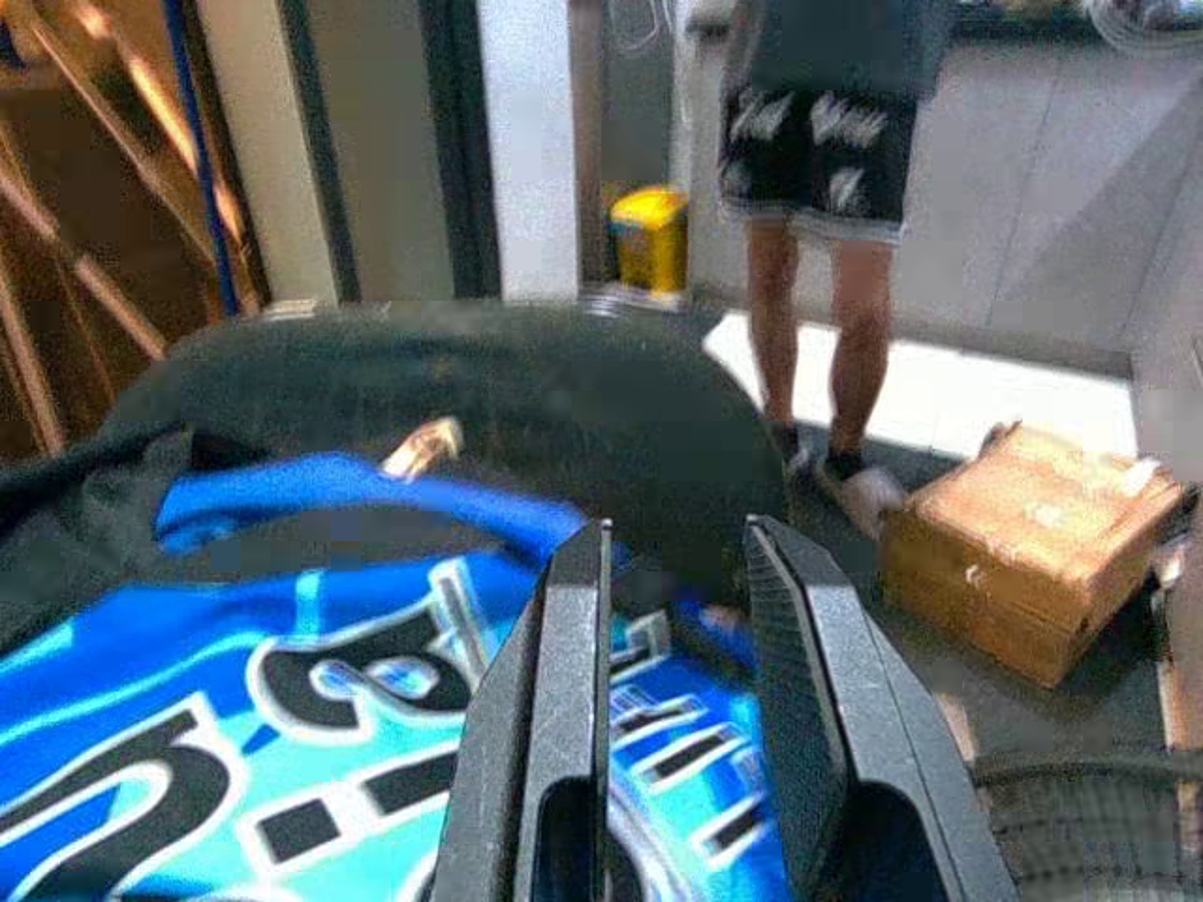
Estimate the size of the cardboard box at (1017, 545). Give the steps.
Actual size ≈ 35.2 cm
Edges: (962, 641), (1076, 446)
Size in the image = sqrt((1076 - 962)^2 + (641 - 446)^2) = 226 px
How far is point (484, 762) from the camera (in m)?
0.071
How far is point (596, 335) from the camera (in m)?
0.444
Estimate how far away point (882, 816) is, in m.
0.069
